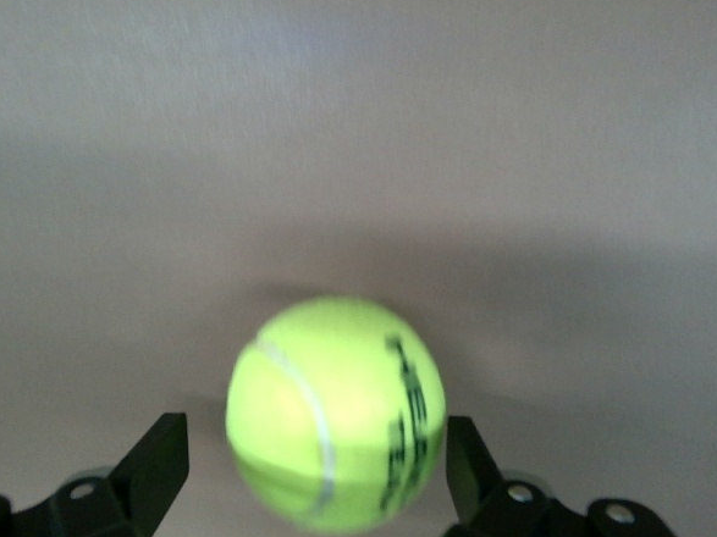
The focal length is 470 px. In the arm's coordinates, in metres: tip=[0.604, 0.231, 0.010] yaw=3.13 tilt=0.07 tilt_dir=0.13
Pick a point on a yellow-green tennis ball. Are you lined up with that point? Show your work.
Yellow-green tennis ball: at (334, 422)
Spot straight below the gripper: (321, 428)
Gap right in the picture ≈ 0.009 m
Gap up in the picture ≈ 0.022 m
Picture right, in the arm's axes = (cos(yaw), sin(yaw)) = (cos(3.13), sin(3.13)) = (-1.000, 0.012)
Picture up, in the arm's axes = (-sin(yaw), cos(yaw)) = (-0.012, -1.000)
Move = gap right × picture right + gap up × picture up = 0.009 × (-1.000, 0.012) + 0.022 × (-0.012, -1.000) = (-0.009, -0.022) m
New position = tip + move = (0.604, 0.231) + (-0.009, -0.022) = (0.595, 0.209) m
Length of the move = √((-0.009)² + (-0.022)²) = 0.024 m
Lined up (within 0.02 m)? 0.024 ≥ 0.02, so no
